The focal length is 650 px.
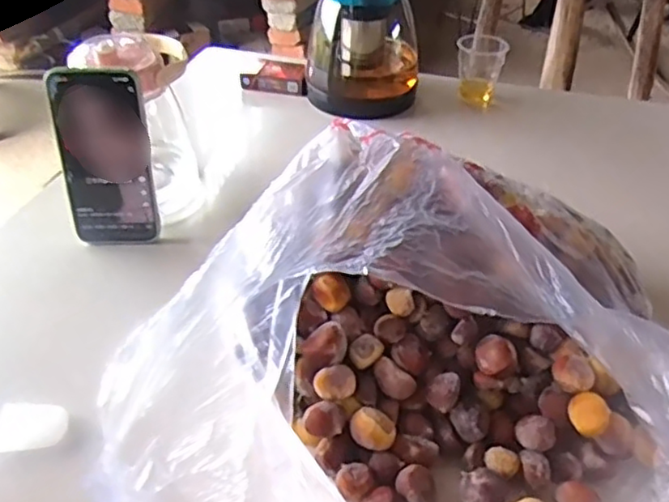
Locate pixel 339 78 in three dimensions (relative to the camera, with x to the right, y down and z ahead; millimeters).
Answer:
(7, -227, 855)

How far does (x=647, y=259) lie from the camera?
0.61 metres

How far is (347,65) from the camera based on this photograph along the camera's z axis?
841 mm

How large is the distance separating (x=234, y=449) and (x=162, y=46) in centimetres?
43.8

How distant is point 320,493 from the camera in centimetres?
41.2

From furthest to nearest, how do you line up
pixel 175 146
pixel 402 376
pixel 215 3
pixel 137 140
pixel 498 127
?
pixel 215 3 > pixel 498 127 > pixel 175 146 > pixel 137 140 > pixel 402 376

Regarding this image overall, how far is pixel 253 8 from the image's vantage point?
7.531 ft

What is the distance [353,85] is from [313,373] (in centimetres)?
52.1

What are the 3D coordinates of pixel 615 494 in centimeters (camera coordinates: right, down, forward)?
(18.0, 15.6, 41.7)

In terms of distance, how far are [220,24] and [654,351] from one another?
2186mm

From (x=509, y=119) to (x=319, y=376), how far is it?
543mm

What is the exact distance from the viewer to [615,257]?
1.598 feet

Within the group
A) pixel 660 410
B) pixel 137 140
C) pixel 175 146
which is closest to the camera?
pixel 660 410

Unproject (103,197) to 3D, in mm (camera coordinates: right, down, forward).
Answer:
(-214, -49, 603)

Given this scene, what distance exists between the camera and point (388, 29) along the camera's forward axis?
0.84 m

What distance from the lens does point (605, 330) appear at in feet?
1.12

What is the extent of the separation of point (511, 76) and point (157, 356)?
262.3cm

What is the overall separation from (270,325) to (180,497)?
114mm

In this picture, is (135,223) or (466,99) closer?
(135,223)

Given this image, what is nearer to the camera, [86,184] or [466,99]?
[86,184]

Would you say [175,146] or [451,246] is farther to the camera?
[175,146]

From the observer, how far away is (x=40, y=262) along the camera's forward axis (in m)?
0.60

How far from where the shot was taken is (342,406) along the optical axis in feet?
1.43
